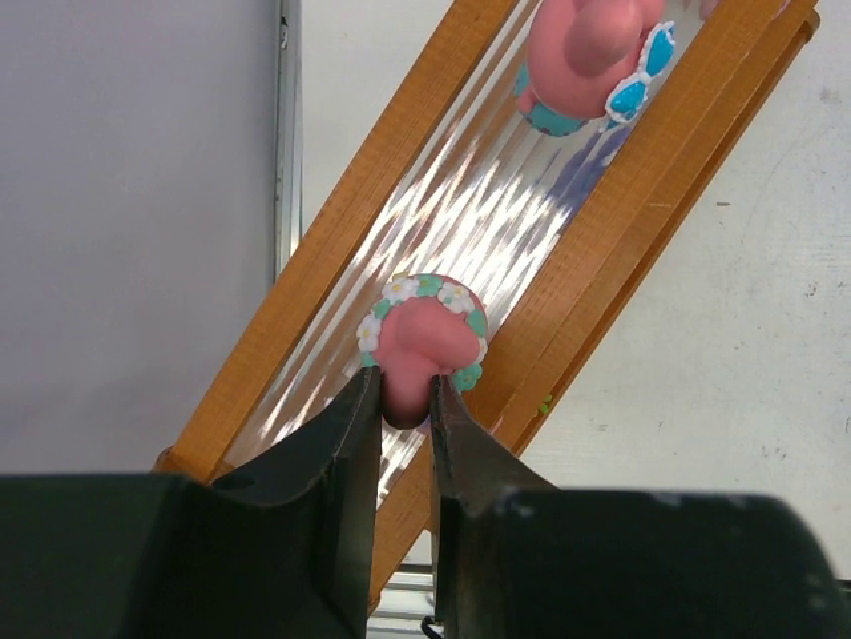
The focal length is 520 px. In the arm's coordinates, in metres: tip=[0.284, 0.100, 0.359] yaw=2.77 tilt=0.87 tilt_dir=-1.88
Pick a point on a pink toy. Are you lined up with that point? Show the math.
Pink toy: pixel (587, 43)
Spot straight below the gripper: (405, 385)
Error right in the image: about 0.049 m
Error up in the image: about 0.092 m
Image right, in the arm's axes = (cos(yaw), sin(yaw)) = (cos(2.77), sin(2.77)) = (-0.932, 0.363)
Image up, in the arm's axes = (-sin(yaw), cos(yaw)) = (-0.363, -0.932)
Move = error right * image right + error up * image up = 0.049 * (-0.932, 0.363) + 0.092 * (-0.363, -0.932) = (-0.079, -0.068) m
Goal = tip + move = (0.284, 0.100) + (-0.079, -0.068) = (0.205, 0.032) m
Distance to move = sqrt((-0.079)^2 + (-0.068)^2) = 0.104 m
Lined up (within 0.02 m)? 0.104 >= 0.02, so no
